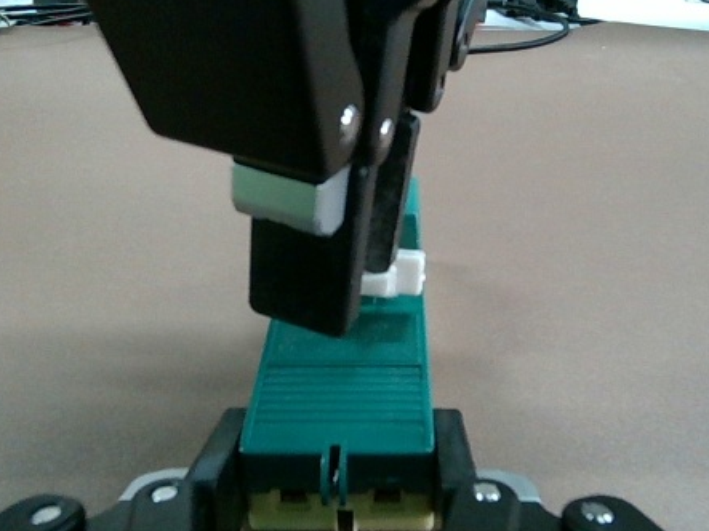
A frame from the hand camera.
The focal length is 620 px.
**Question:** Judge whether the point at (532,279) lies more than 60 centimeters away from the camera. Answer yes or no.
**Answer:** no

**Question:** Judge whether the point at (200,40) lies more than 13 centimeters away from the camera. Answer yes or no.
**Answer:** no

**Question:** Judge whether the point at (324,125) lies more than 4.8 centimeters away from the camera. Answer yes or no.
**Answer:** yes

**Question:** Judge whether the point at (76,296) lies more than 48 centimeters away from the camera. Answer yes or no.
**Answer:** no

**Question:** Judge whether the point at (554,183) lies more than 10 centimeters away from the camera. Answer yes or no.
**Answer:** yes

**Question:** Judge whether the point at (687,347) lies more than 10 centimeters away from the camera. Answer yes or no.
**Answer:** yes

